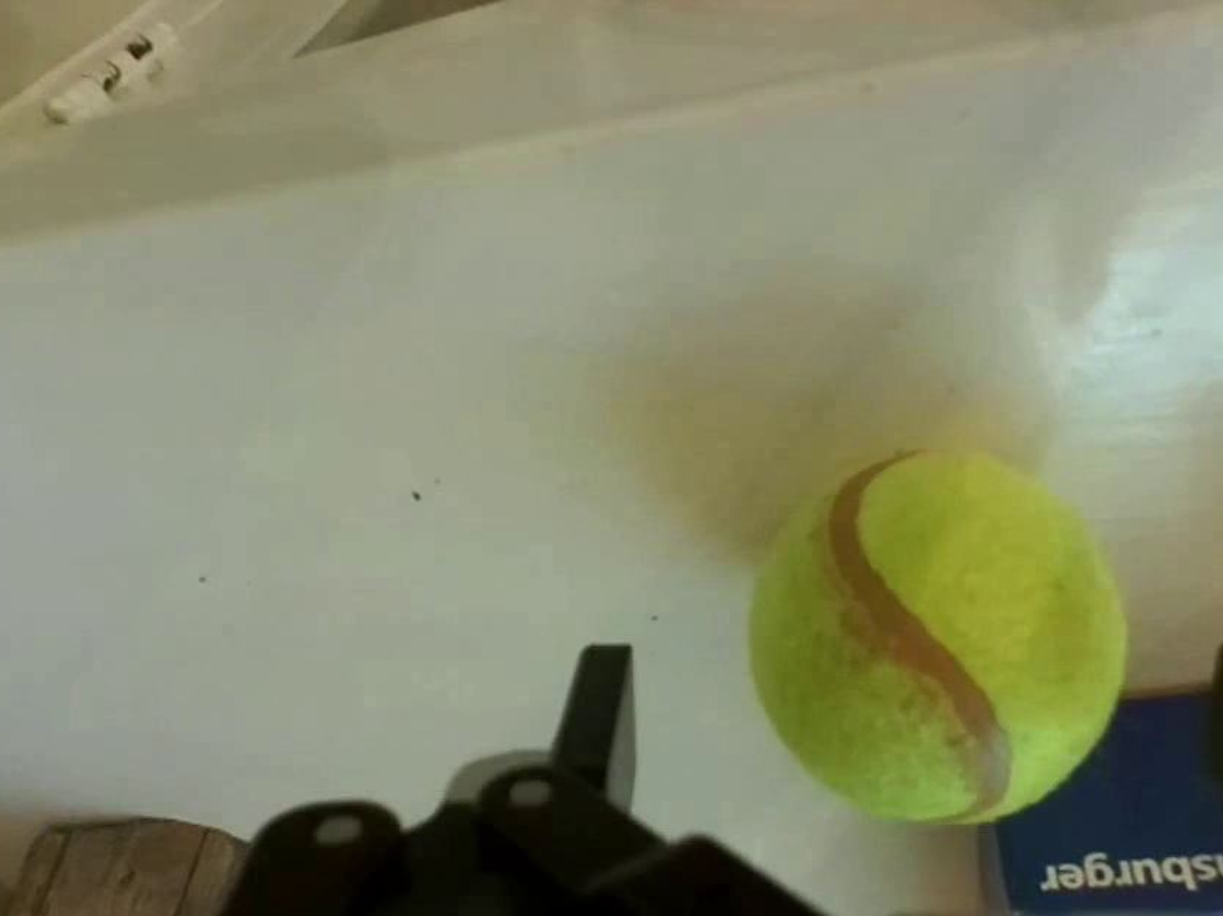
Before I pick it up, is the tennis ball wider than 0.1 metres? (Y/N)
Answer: N
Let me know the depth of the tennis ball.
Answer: 0.157 metres
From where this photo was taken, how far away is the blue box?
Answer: 0.213 metres
